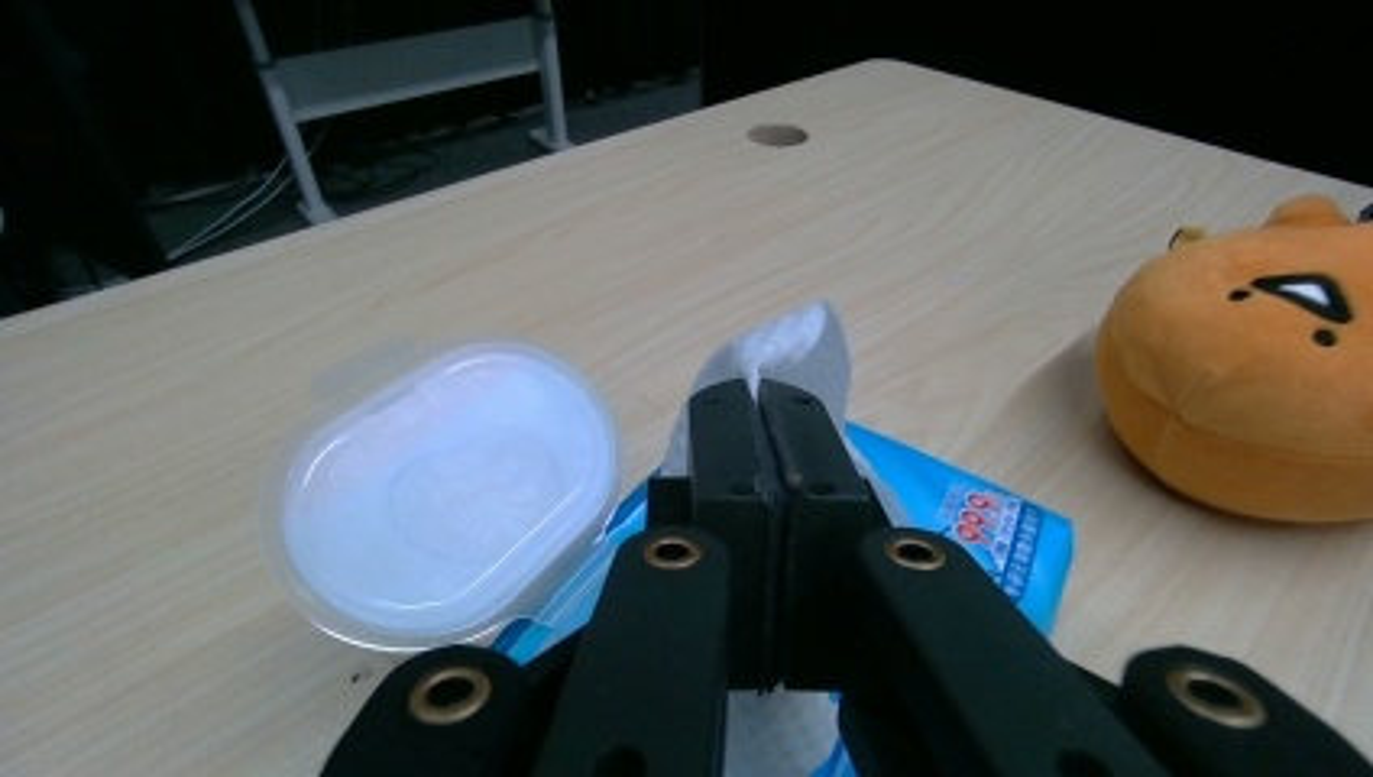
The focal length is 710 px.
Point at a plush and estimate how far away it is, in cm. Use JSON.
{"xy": [1238, 325], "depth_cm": 23.2}
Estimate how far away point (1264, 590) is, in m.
0.246
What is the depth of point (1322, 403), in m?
0.218
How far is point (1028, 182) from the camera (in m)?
0.498
